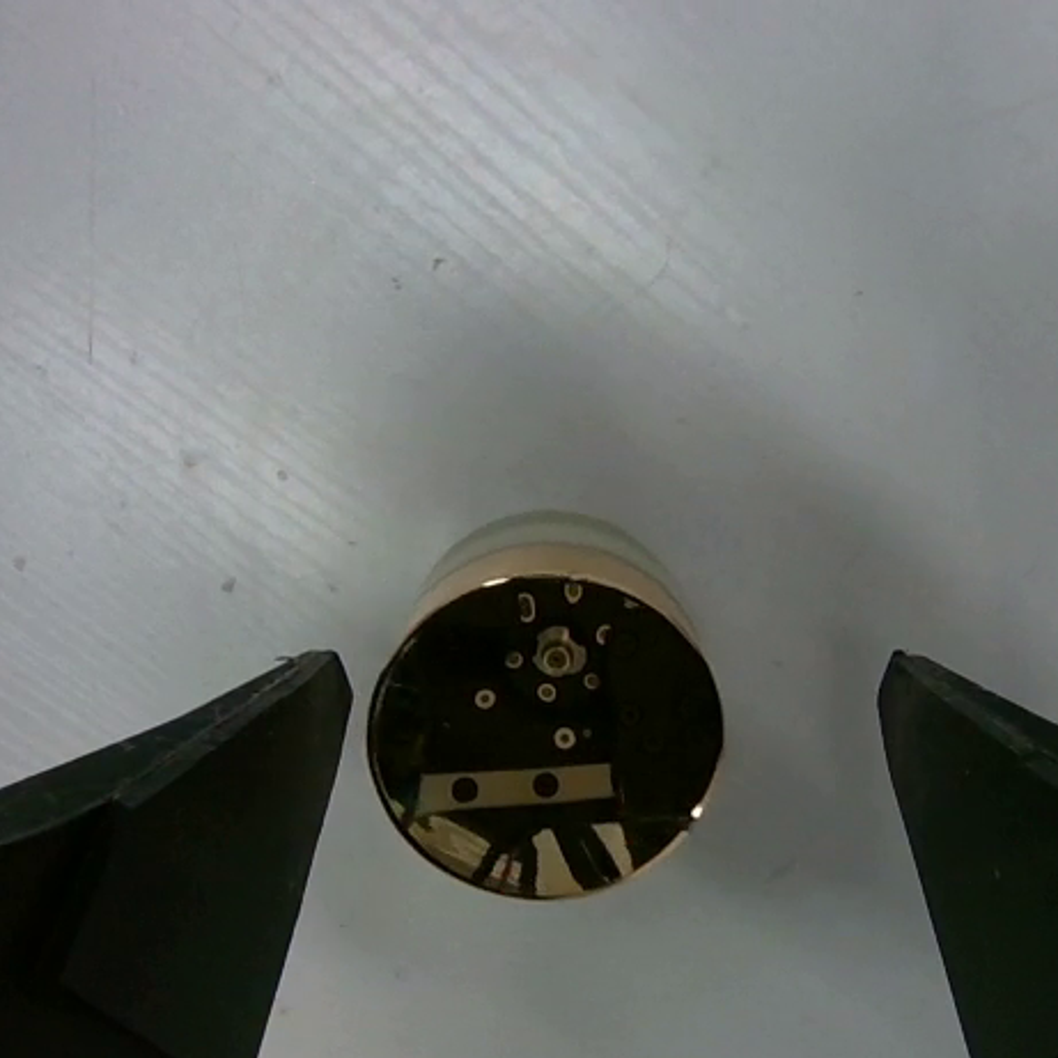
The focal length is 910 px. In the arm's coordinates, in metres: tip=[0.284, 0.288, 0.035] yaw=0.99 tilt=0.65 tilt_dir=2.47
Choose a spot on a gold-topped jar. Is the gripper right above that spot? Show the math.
Gold-topped jar: at (549, 735)
Where the gripper would land: (607, 673)
Gap right in the picture ≈ -0.009 m
Gap up in the picture ≈ -0.007 m
Picture right, in the arm's axes = (cos(yaw), sin(yaw)) = (cos(0.99), sin(0.99)) = (0.549, 0.836)
Picture up, in the arm's axes = (-sin(yaw), cos(yaw)) = (-0.836, 0.549)
Move = gap right × picture right + gap up × picture up = -0.009 × (0.549, 0.836) + (-0.007) × (-0.836, 0.549) = (0.001, -0.011) m
New position = tip + move = (0.284, 0.288) + (0.001, -0.011) = (0.285, 0.277) m
Distance to move = √(0.001² + (-0.011)²) = 0.011 m
Lined up (within 0.02 m)? 0.011 < 0.02, so yes
